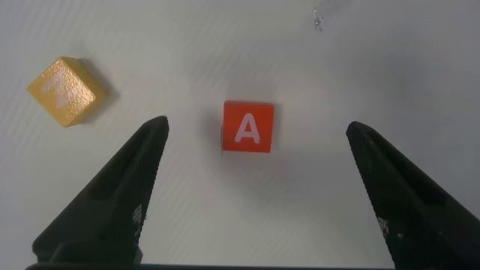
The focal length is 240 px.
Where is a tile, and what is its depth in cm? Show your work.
Pixel: (249, 127)
Edge pixels: (223, 125), (272, 128)
Span in the image = sqrt((272 - 223)^2 + (128 - 125)^2) = 49 px
Real span: about 2.9 cm
Depth = focal length * real span / span in the image = 240 * 2.9 / 49 = 14.2 cm
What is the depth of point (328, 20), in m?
0.146
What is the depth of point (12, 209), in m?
0.165
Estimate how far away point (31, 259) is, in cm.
17.3
